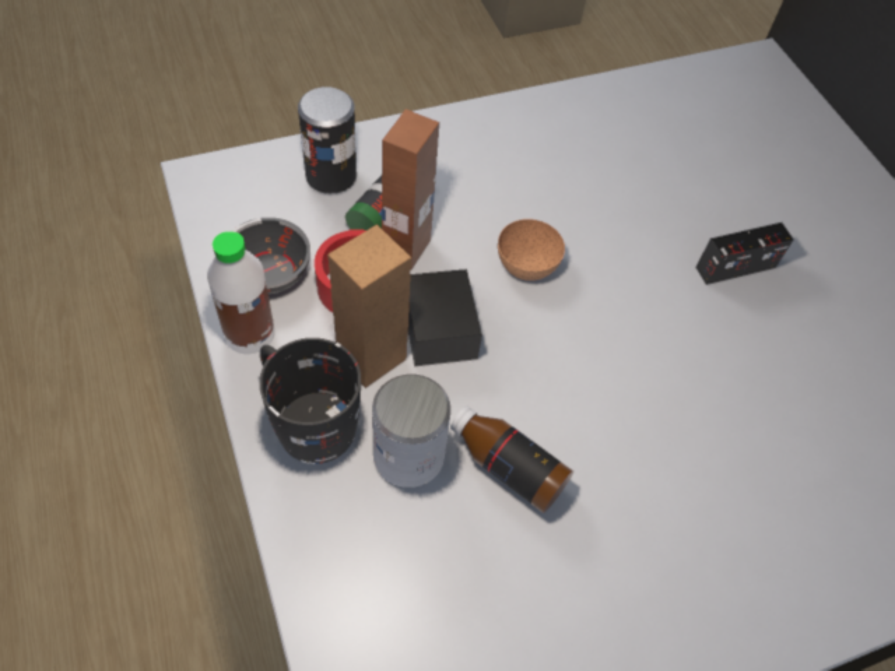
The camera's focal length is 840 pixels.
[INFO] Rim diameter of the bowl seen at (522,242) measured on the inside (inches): 3.1
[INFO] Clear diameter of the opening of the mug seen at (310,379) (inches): 3.6
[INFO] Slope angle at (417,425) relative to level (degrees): 0
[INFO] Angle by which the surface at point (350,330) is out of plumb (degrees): 0
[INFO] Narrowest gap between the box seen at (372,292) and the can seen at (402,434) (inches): 2.2
